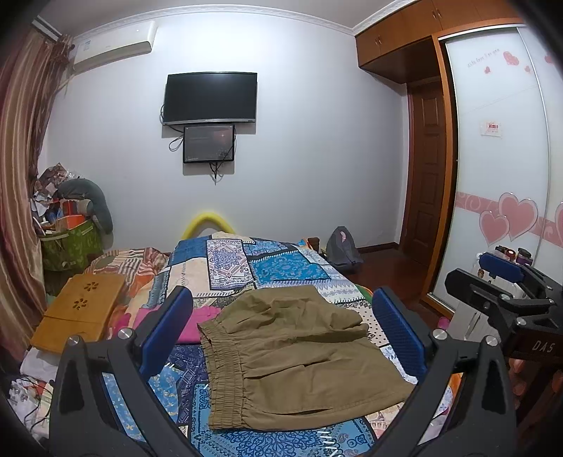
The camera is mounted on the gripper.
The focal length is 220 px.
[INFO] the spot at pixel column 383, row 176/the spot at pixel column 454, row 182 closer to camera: the spot at pixel column 454, row 182
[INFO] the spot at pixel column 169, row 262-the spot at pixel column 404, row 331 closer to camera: the spot at pixel column 404, row 331
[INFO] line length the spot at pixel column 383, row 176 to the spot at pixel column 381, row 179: 39 mm
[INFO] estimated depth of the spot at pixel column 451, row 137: 974 mm
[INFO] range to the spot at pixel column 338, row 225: 2121 mm
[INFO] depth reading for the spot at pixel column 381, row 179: 2139 mm
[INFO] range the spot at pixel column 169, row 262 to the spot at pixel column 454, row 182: 1694 mm
